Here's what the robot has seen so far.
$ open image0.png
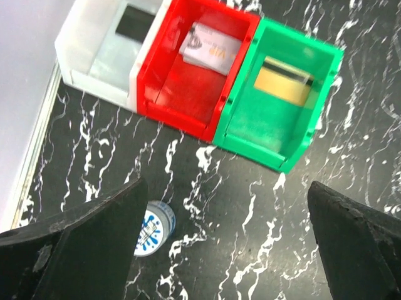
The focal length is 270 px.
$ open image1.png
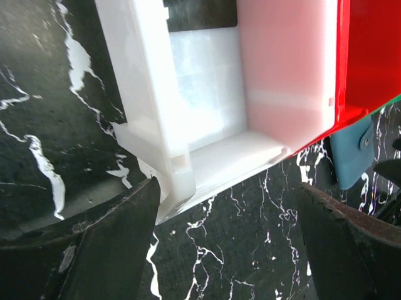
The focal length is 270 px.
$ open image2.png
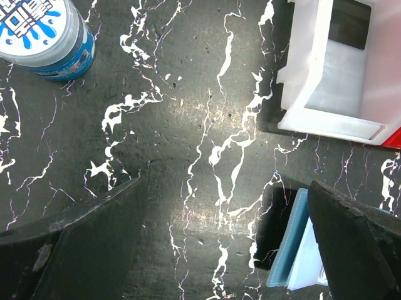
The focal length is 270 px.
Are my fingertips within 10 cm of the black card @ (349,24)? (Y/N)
N
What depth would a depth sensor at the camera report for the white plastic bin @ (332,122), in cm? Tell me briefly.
26.4 cm.
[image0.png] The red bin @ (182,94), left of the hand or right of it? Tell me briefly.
Easy: left.
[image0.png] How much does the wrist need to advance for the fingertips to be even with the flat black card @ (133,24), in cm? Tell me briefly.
About 36.2 cm, forward only.
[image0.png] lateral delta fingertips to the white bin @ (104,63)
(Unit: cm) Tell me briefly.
Just about 20.1 cm to the left.
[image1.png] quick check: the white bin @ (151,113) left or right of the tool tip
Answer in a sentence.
That's left.
